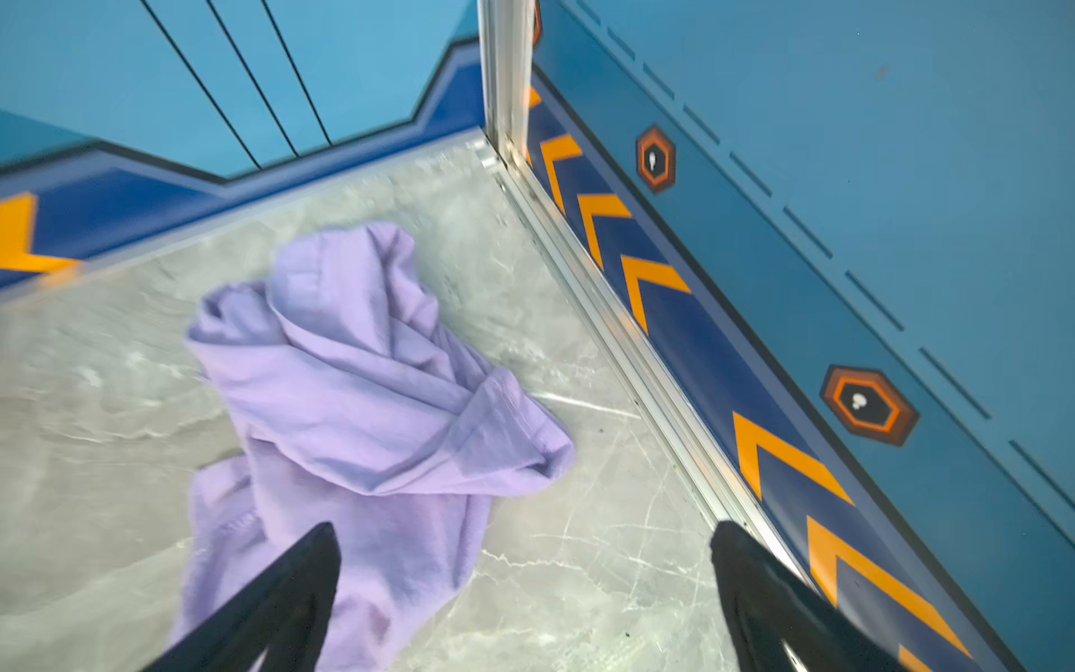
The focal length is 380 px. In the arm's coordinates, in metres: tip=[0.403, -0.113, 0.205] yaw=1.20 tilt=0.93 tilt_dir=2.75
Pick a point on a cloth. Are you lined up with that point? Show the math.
Cloth: pixel (386, 430)
Spot straight below the gripper: (514, 531)
Error right in the image: about -0.082 m
Error up in the image: about 0.055 m
Image right, in the arm's axes = (cos(yaw), sin(yaw)) = (cos(1.20), sin(1.20)) = (0.362, 0.932)
Image up, in the arm's axes = (-sin(yaw), cos(yaw)) = (-0.932, 0.362)
Move = error right * image right + error up * image up = -0.082 * (0.362, 0.932) + 0.055 * (-0.932, 0.362) = (-0.081, -0.057) m
Target = tip + move = (0.403, -0.113) + (-0.081, -0.057) = (0.322, -0.170) m
Length of the move = sqrt((-0.081)^2 + (-0.057)^2) = 0.099 m
Lined up (within 0.02 m)? 0.099 >= 0.02, so no
